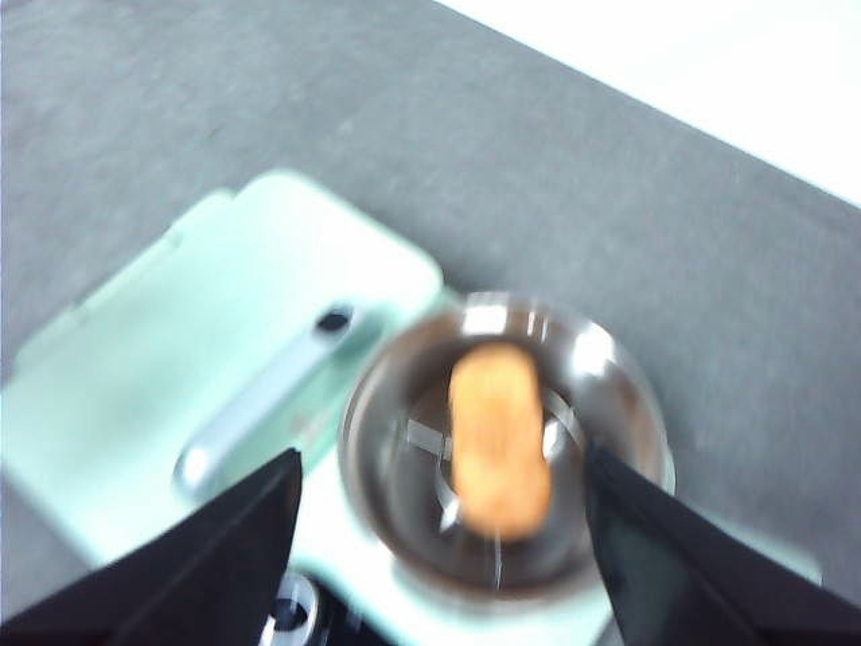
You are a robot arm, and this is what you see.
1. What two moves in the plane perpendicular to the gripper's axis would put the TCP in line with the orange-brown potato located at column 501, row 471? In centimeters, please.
right by 2.7 centimeters and down by 9.6 centimeters
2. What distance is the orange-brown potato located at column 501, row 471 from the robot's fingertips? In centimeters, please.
16.7 centimeters
